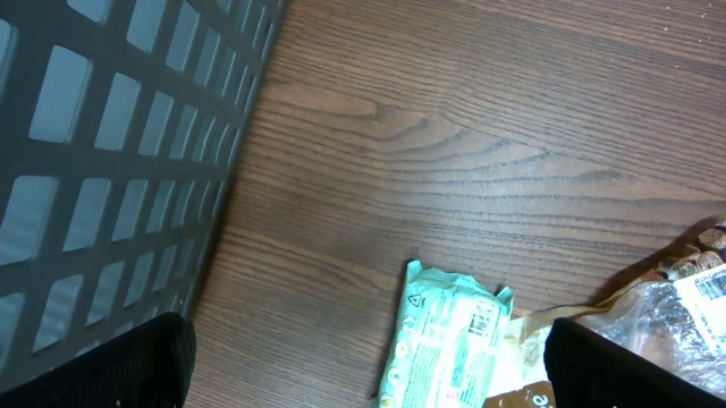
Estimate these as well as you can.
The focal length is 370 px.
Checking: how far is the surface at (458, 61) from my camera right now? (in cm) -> Approximately 27.6 cm.
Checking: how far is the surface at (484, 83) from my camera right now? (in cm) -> Approximately 27.5 cm.
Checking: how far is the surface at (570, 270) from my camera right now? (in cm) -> Approximately 27.3 cm.
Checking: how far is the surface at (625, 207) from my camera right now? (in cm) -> Approximately 27.0 cm.
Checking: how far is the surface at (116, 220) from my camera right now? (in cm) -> Approximately 16.1 cm.
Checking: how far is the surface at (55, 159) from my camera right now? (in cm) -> Approximately 12.0 cm.
